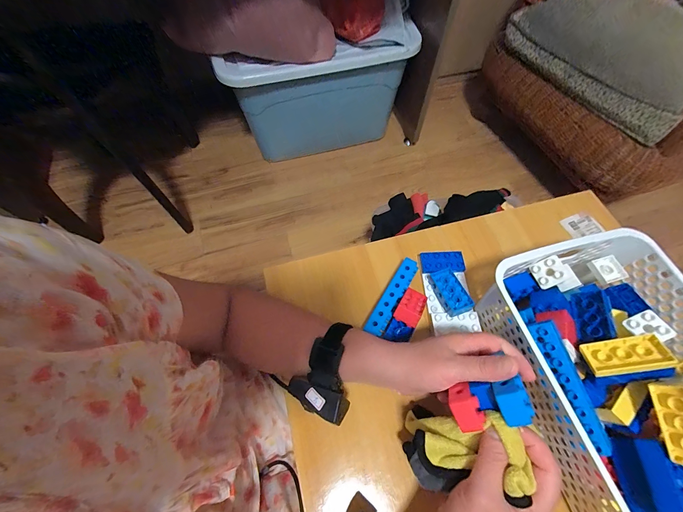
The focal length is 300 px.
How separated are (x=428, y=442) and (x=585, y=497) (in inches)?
6.64

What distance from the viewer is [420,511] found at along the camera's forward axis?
1.029 ft

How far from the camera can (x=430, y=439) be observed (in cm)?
28.8

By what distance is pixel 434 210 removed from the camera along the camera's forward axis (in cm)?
75.2

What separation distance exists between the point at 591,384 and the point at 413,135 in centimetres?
113.2

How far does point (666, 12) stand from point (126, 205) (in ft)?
6.426

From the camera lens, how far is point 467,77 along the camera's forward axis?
139.3 cm

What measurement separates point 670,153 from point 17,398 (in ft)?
4.258

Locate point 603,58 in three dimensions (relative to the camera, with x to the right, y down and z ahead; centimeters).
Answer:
(75.6, -57.2, 85.9)

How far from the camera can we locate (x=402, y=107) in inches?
47.66

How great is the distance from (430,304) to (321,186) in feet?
2.623

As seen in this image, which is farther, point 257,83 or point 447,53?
point 447,53

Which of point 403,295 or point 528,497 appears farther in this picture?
point 403,295

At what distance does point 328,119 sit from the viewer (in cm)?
108.2

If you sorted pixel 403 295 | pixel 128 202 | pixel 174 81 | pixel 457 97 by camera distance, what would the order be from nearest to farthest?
pixel 403 295
pixel 174 81
pixel 128 202
pixel 457 97

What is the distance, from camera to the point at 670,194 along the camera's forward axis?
119.1 cm

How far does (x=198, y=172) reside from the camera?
1.134 m

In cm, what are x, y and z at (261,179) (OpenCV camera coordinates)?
(-30.7, -29.5, 114.9)

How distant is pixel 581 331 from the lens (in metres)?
0.343

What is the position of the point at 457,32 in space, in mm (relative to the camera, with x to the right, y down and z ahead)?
(547, -1056, 1404)

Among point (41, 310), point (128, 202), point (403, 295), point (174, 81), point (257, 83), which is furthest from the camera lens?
point (128, 202)

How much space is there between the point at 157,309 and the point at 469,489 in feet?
1.027

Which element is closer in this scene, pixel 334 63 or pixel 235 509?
pixel 235 509
